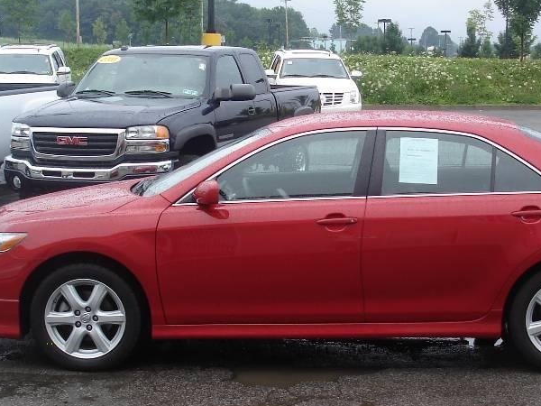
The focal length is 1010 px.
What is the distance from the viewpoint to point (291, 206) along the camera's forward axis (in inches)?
244

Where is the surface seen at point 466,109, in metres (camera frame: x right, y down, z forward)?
(6.29, -3.00, 32.19)

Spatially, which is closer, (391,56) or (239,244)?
(239,244)

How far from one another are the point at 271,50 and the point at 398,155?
130 ft

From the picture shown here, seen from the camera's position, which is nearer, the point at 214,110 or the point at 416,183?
the point at 416,183

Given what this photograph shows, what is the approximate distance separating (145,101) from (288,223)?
244 inches

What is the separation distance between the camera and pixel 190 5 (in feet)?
143

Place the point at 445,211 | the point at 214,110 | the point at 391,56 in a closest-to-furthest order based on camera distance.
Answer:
the point at 445,211, the point at 214,110, the point at 391,56

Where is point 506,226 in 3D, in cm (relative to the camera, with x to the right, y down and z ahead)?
(143, 14, 604)

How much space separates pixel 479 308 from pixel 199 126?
6041mm

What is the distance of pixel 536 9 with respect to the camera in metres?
38.9

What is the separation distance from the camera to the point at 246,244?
20.1 feet

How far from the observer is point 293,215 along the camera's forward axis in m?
6.14

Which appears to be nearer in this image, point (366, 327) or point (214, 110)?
point (366, 327)

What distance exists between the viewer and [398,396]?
18.9ft

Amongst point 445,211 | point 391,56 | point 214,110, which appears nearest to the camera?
point 445,211

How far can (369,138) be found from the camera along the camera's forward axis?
635 centimetres

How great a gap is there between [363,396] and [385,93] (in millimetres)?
28666

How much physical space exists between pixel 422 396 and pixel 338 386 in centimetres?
51

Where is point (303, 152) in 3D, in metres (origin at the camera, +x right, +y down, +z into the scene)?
(0.21, -0.31, 6.36)

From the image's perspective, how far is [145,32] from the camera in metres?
49.5

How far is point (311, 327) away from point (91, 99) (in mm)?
6807

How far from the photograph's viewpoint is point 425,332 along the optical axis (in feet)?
20.2
